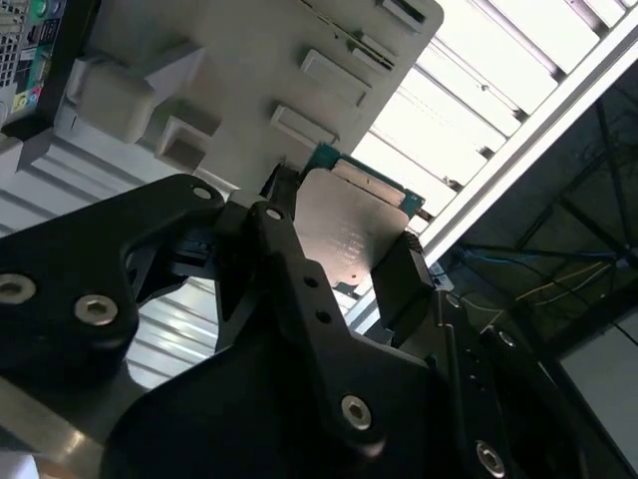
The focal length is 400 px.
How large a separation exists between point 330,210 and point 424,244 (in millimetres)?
279

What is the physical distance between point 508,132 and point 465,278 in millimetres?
1176

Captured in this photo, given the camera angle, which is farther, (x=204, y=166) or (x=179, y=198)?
(x=204, y=166)

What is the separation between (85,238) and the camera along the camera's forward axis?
75 mm

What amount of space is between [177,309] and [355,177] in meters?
0.36

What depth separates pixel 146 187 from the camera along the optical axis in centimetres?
9.8

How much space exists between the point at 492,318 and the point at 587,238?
450 mm

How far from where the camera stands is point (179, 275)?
105 millimetres

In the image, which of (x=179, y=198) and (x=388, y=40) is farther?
(x=388, y=40)

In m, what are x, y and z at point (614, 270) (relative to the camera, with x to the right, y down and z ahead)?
(1.086, 0.125, 1.426)

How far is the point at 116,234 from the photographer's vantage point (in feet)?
0.26

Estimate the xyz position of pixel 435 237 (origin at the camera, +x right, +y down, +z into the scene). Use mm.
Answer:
(119, 0, 399)

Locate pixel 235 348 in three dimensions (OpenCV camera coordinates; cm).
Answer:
(-1.6, 2.1, 7.5)

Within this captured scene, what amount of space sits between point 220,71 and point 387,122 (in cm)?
14.1

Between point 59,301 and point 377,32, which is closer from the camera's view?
point 59,301

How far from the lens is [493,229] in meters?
1.33

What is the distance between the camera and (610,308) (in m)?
1.18

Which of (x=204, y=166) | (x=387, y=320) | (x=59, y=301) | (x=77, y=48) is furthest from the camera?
(x=204, y=166)

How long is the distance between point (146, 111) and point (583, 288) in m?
1.69

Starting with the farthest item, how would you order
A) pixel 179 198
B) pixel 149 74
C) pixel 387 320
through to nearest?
pixel 149 74 → pixel 387 320 → pixel 179 198

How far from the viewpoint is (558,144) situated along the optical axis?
1186mm

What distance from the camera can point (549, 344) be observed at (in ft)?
4.24

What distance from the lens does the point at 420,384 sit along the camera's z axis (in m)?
0.09
